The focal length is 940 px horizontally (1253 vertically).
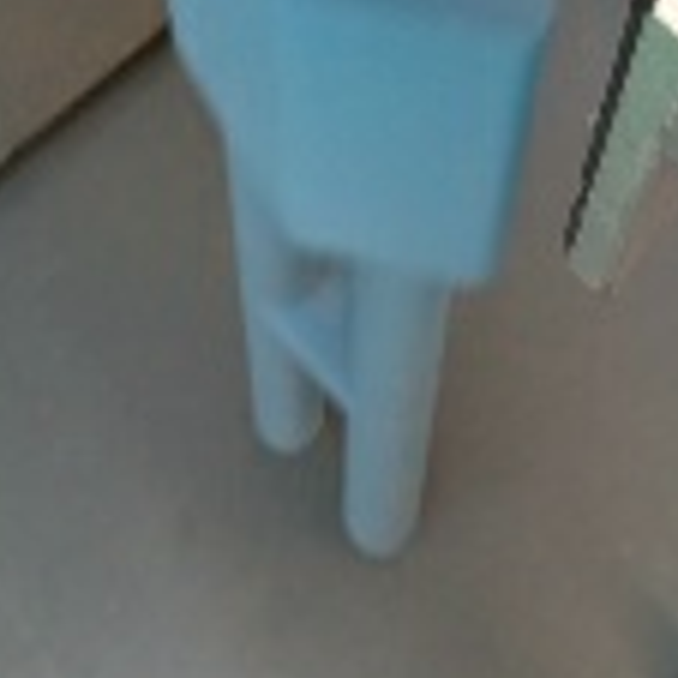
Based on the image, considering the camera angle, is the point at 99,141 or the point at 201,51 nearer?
the point at 201,51

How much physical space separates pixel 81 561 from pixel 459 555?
0.094m

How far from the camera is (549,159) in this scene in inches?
11.29

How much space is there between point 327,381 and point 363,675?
0.061 metres

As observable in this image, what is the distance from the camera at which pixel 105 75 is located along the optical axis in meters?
0.295

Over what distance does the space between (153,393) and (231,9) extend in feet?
0.475

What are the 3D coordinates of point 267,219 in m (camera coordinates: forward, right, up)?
(0.186, -0.014, 0.018)

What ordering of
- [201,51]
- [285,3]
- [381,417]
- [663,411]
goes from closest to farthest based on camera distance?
[285,3] < [201,51] < [381,417] < [663,411]

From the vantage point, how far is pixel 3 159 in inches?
10.84

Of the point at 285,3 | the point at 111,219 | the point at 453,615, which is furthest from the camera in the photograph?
the point at 111,219

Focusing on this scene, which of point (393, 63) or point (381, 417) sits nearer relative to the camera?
point (393, 63)

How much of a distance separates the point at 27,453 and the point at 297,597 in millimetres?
77

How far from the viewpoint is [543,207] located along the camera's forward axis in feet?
0.918

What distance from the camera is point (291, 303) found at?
0.663 ft

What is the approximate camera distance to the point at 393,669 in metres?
0.231

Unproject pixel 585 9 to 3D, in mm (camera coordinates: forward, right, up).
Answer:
(310, 83, 84)

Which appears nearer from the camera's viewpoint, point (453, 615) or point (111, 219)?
point (453, 615)

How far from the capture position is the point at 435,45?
0.358ft

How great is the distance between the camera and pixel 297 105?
12.1cm

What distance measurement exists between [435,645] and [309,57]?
0.145 m

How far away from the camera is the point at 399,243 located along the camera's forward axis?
0.137 m

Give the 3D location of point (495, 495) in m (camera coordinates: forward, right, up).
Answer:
(0.247, 0.040, -0.029)
